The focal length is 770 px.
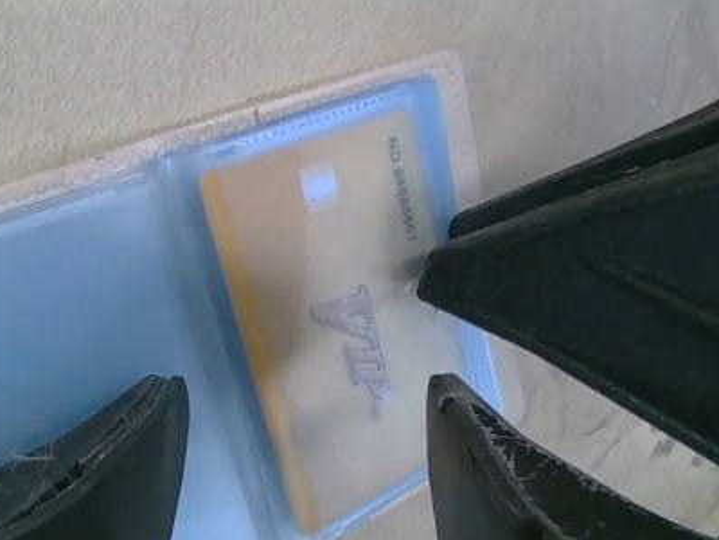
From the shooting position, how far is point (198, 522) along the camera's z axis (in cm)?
17.4

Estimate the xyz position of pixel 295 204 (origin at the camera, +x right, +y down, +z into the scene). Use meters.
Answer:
(-0.014, -0.015, 0.172)

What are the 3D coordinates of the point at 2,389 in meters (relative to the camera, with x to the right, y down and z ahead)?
(-0.068, 0.023, 0.144)

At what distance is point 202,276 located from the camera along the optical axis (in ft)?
0.54

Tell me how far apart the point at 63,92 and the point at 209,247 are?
0.04 m

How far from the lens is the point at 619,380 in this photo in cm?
15.7

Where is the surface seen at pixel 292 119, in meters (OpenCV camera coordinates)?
(-0.015, -0.033, 0.169)

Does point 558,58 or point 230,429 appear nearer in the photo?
point 230,429

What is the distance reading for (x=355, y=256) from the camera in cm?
18.3

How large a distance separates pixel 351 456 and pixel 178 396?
0.07m

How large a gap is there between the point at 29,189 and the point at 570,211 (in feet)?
0.34

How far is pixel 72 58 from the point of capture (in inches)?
5.60

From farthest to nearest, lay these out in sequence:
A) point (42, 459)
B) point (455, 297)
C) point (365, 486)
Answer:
point (365, 486) → point (455, 297) → point (42, 459)

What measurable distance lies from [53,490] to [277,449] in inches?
3.89

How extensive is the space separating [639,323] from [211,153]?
3.70 inches

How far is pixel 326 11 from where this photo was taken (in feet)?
0.56

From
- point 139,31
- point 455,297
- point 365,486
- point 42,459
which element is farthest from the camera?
point 365,486

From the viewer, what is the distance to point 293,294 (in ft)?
0.57

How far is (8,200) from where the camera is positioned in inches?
5.51

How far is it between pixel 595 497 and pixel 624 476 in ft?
0.65

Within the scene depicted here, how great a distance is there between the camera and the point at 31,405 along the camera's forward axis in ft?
0.49

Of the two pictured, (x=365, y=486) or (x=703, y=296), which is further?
(x=365, y=486)

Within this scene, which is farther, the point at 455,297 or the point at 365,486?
the point at 365,486
